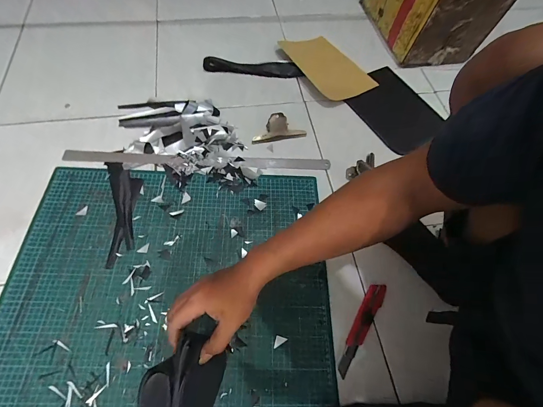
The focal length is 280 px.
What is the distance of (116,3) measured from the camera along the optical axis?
1048 millimetres

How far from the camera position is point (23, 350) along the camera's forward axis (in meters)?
0.463

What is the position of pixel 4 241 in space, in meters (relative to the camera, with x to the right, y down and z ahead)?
(-0.535, 0.075, 0.542)

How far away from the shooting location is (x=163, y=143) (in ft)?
2.194

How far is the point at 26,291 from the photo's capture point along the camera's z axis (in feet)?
1.654

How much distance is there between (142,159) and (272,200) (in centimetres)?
32.3

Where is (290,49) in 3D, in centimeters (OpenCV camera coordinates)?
(5.4, -45.3, 81.3)

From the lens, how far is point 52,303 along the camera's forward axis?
49.9cm

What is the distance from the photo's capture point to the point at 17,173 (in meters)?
0.599

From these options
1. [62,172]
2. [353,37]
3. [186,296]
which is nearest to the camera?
[186,296]

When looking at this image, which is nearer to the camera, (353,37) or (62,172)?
(62,172)

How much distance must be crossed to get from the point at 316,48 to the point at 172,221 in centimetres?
63.6

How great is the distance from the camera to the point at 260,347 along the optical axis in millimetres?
500

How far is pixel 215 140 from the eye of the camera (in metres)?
0.689

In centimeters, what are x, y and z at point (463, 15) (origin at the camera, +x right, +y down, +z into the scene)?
(49.4, -48.7, 73.4)

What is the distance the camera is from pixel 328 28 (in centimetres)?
99.3

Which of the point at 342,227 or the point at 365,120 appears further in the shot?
the point at 365,120

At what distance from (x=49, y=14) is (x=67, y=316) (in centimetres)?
120.1

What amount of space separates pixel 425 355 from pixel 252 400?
0.302 meters

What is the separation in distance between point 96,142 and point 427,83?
981 millimetres

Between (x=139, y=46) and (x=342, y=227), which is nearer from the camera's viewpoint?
(x=342, y=227)

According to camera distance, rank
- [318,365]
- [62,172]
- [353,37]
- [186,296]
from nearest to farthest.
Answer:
[186,296], [318,365], [62,172], [353,37]

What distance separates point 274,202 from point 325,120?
0.295 m
